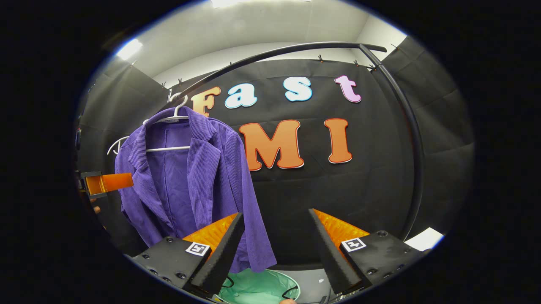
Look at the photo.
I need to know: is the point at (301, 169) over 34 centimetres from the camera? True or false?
true
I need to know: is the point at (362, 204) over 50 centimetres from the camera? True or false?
true
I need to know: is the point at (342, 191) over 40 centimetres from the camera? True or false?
true
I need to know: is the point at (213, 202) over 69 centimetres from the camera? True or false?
false
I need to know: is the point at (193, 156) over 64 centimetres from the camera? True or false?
false
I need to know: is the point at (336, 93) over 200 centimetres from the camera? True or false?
false
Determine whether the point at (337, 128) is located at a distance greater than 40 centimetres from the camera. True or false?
true
